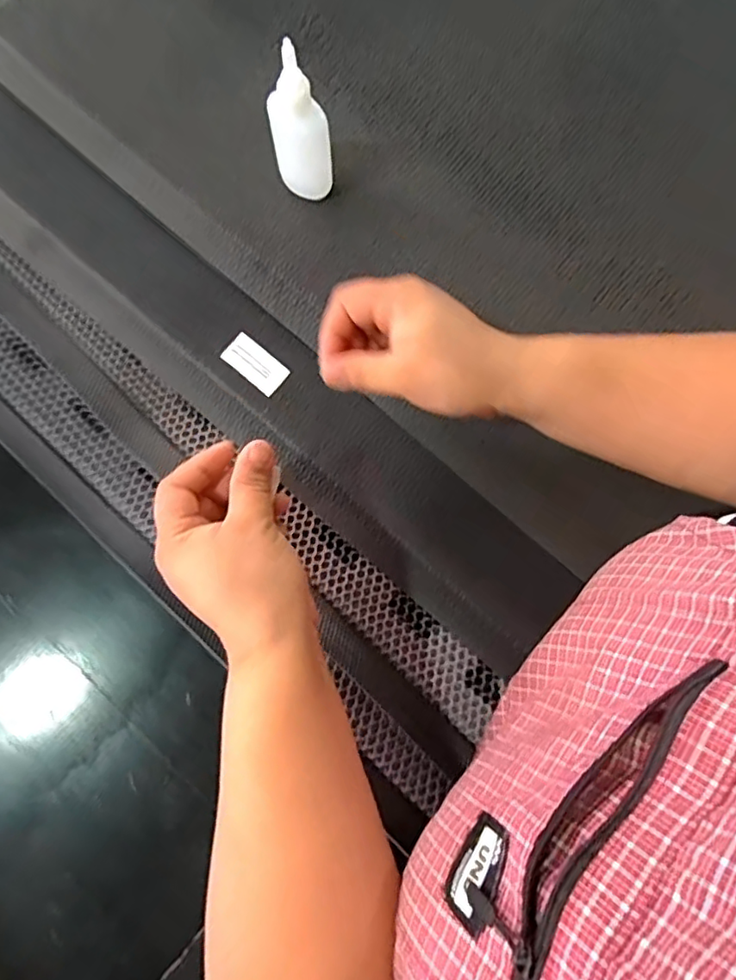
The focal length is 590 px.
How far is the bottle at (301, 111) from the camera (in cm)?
41.6
